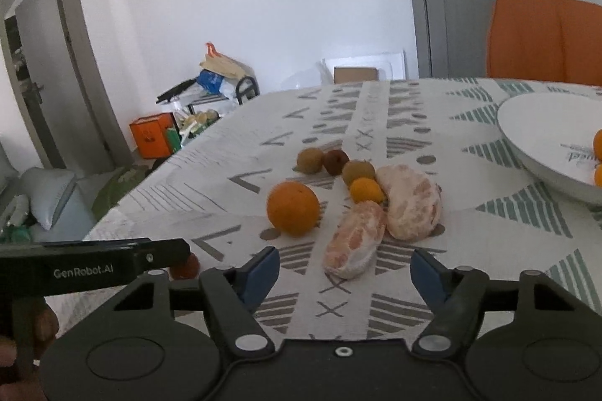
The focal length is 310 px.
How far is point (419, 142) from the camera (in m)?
0.324
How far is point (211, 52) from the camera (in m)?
1.793
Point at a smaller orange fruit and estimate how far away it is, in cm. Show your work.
Pixel: (364, 189)
Endpoints: (349, 190), (382, 190)
Size in pixels = 382 - 349 = 33 px
Physical size ≈ 2.6 cm
Depth = focal length × physical size / size in pixels = 310 × 2.6 / 33 = 24.4 cm
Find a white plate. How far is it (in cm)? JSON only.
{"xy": [549, 131], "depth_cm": 29.3}
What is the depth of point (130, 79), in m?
2.125
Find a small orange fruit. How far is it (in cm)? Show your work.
Pixel: (294, 210)
Endpoints: (268, 196), (318, 221)
Size in pixels = √((318 - 268)² + (221 - 196)²) = 56 px
Physical size ≈ 4.3 cm
Depth = focal length × physical size / size in pixels = 310 × 4.3 / 56 = 23.8 cm
